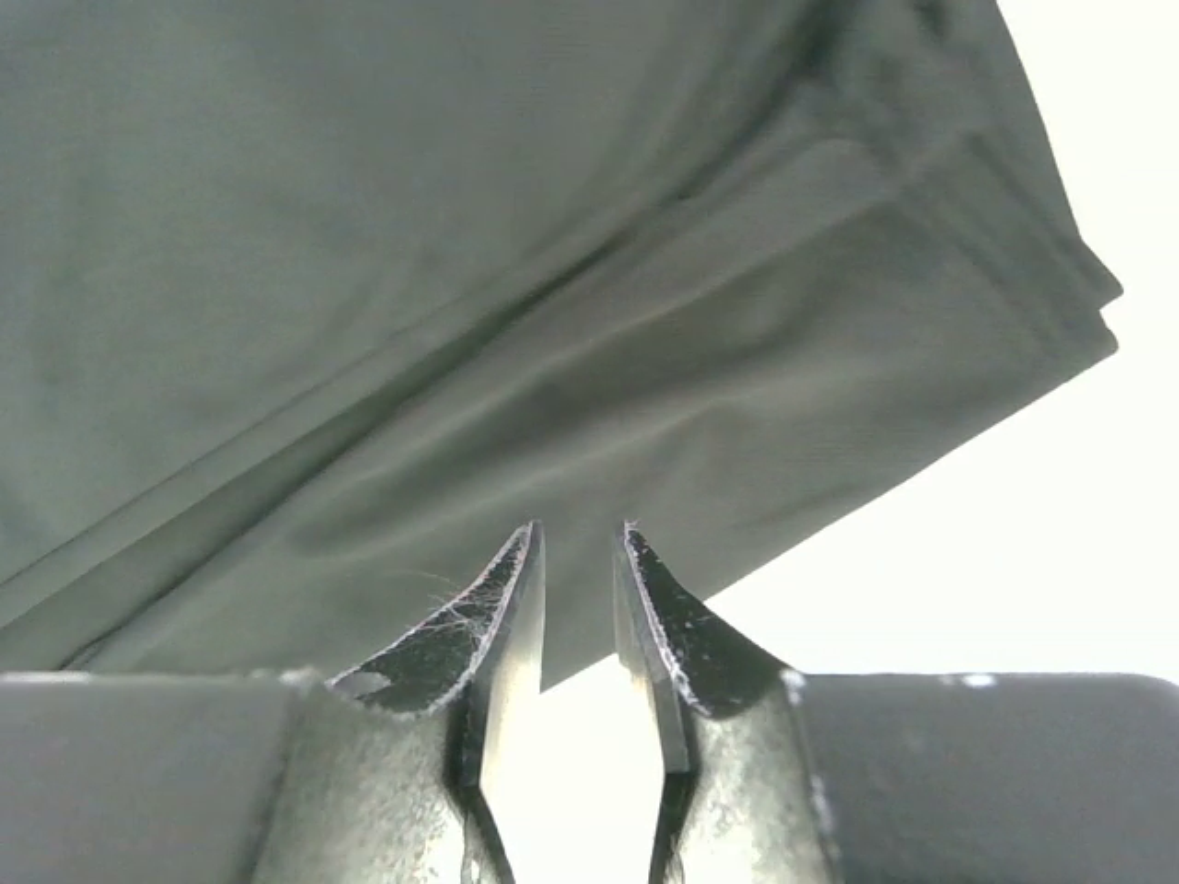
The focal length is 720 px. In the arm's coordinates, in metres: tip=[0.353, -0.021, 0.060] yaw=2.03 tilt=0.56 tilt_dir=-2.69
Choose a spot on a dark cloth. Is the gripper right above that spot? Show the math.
Dark cloth: at (378, 286)
Where the gripper would land: (576, 467)
Gap right in the picture ≈ -0.048 m
Gap up in the picture ≈ 0.049 m
Picture right, in the arm's axes = (cos(yaw), sin(yaw)) = (cos(2.03), sin(2.03)) = (-0.443, 0.896)
Picture up, in the arm's axes = (-sin(yaw), cos(yaw)) = (-0.896, -0.443)
Move = gap right × picture right + gap up × picture up = -0.048 × (-0.443, 0.896) + 0.049 × (-0.896, -0.443) = (-0.023, -0.065) m
Goal = tip + move = (0.353, -0.021) + (-0.023, -0.065) = (0.330, -0.086) m
Distance to move = √((-0.023)² + (-0.065)²) = 0.069 m
Lined up (within 0.02 m)? 0.069 ≥ 0.02, so no
